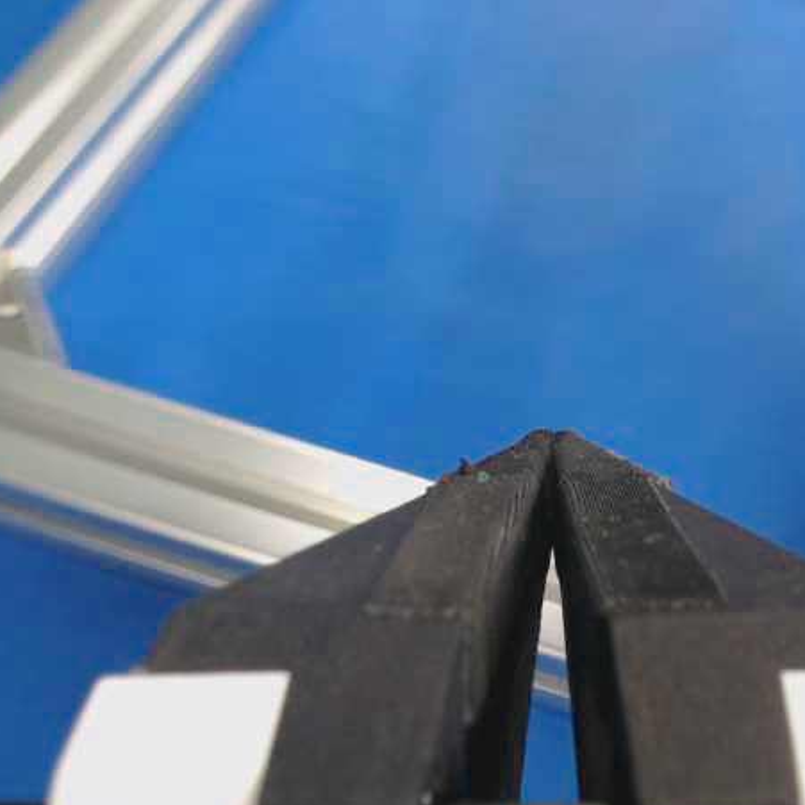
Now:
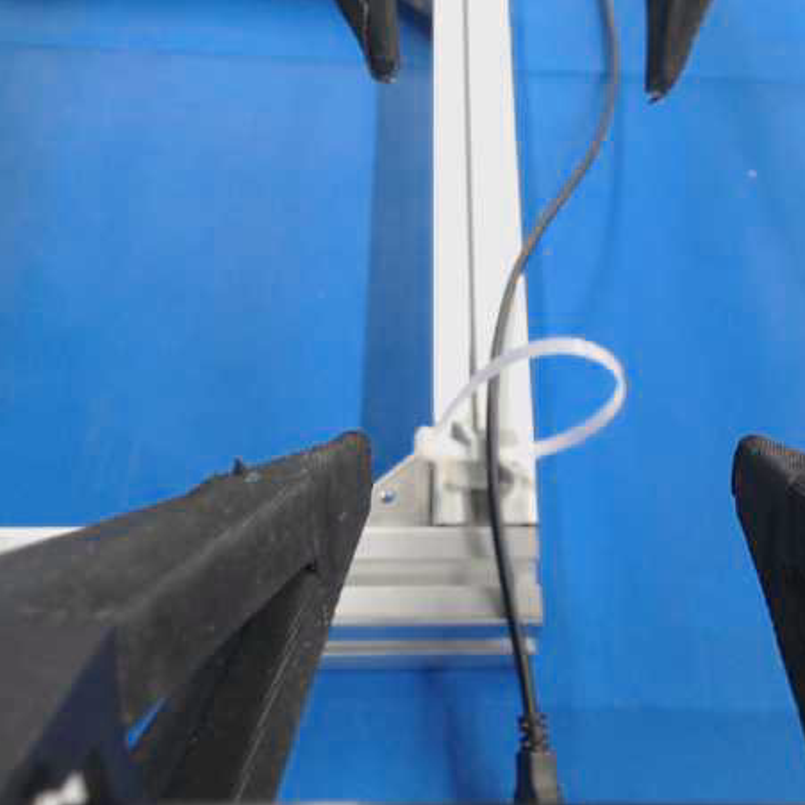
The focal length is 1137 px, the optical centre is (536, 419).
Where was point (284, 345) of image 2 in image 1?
[768, 342]
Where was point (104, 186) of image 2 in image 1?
[590, 106]
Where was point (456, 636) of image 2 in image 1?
out of view
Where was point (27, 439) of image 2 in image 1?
[456, 380]
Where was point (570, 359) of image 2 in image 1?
out of view
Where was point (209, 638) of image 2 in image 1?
on the gripper
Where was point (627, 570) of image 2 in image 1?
out of view
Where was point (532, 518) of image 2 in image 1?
out of view
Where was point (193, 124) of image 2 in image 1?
[700, 56]
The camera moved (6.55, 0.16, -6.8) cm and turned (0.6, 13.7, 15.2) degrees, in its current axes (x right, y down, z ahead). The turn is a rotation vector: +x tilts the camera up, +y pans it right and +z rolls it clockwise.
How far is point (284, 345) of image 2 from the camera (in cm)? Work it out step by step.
Same point in image 1: (768, 342)
Lens distortion: small
Without the rotation = (768, 342) rotated by (-0.6, -13.7, -15.2) degrees = (470, 334)
Shift in x = 470 − 284 = 186 px
Pixels from centre = 470 − 536 = -66 px
Depth = (focal length × move right − pixels from centre × move ahead) ÷ shift = (1137 × 6.55 − (-66) × (-6.8)) ÷ 186 = (7447.35 − 448.8) ÷ 186 = 6998.55 ÷ 186 = 37.6 cm
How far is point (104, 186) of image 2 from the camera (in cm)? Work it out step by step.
Same point in image 1: (590, 106)
Lens distortion: small
Without the rotation = (590, 106) rotated by (-0.6, -13.7, -15.2) degrees = (233, 144)
Shift in x = 233 − 104 = 129 px
Pixels from centre = 233 − 536 = -303 px
Depth = (focal length × move right − pixels from centre × move ahead) ÷ shift = (1137 × 6.55 − (-303) × (-6.8)) ÷ 129 = (7447.35 − 2060.4) ÷ 129 = 5386.95 ÷ 129 = 41.8 cm
